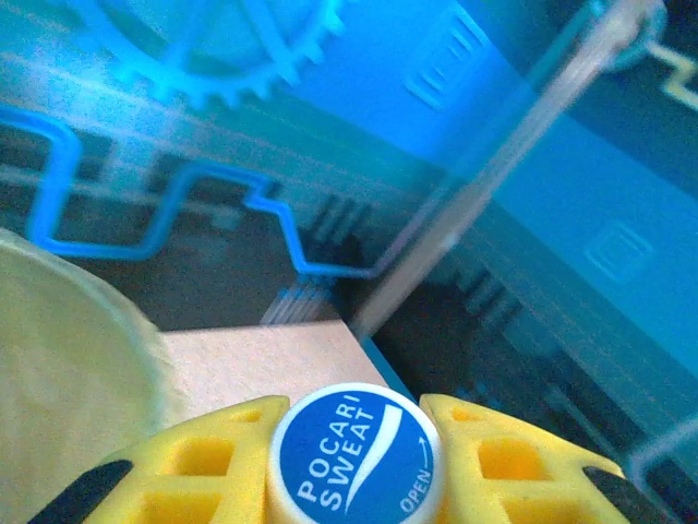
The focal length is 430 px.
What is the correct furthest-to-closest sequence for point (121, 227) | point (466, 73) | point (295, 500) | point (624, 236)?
point (624, 236) > point (466, 73) > point (121, 227) > point (295, 500)

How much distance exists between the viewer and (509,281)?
2.597ft

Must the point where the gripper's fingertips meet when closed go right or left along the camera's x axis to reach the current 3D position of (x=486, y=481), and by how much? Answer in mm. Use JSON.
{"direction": "right", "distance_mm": 18}

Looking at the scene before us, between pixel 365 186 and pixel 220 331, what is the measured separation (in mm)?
342

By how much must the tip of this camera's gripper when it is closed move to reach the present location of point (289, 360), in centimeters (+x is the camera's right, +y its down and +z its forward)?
(-10.7, 14.3, 66.5)

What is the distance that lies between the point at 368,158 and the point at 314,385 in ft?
1.308

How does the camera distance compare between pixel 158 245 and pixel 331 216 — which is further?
pixel 331 216

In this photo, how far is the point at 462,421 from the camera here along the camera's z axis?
77 millimetres

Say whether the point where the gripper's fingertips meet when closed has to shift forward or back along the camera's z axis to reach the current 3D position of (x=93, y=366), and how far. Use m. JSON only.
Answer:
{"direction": "forward", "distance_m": 0.181}

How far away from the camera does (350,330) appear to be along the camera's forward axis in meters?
0.971

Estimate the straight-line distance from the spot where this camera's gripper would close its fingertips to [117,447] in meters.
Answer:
0.220

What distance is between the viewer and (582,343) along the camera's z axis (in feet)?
2.318

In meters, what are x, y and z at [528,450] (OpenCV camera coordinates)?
(0.030, 0.031, 0.069)

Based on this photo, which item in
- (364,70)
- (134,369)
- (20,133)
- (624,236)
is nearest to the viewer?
(134,369)

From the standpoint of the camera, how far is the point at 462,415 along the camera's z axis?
80 mm

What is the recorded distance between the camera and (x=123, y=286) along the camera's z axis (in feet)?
1.768

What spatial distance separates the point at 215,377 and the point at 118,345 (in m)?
0.399

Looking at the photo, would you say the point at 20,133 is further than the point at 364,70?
No

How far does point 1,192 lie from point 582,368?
81.4cm

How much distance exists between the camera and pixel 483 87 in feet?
2.159

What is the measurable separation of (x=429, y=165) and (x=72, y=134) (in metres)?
0.517

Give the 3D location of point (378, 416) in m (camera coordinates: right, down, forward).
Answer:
(0.005, 0.028, 0.077)

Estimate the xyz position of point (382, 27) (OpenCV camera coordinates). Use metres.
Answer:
(0.038, -0.268, 0.484)

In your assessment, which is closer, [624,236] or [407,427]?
[407,427]

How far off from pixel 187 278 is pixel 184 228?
92 millimetres

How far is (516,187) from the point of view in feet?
2.596

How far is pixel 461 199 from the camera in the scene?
83.8 cm
